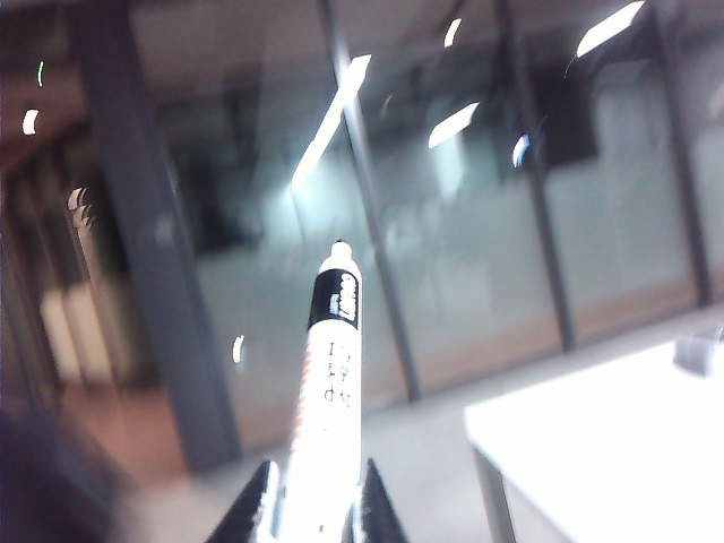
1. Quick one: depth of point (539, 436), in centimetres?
96.7 cm, roughly.
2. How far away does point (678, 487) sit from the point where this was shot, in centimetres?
Estimated at 72.3 cm.
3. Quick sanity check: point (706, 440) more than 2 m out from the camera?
No
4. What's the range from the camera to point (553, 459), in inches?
I'd estimate 34.3 in.
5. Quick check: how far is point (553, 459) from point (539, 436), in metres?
Just about 0.097 m.
